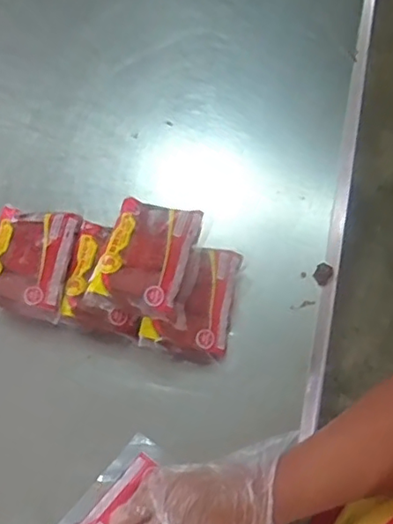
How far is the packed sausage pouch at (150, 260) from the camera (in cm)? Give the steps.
Edge pixels: (159, 206), (128, 311)
True size ≈ 12.6 cm
Size in the image = √((159 − 128)² + (311 − 206)²) = 109 px
Focal length ≈ 580 px
Depth = focal length × true size / size in the image = 580 × 12.6 / 109 = 67.0 cm
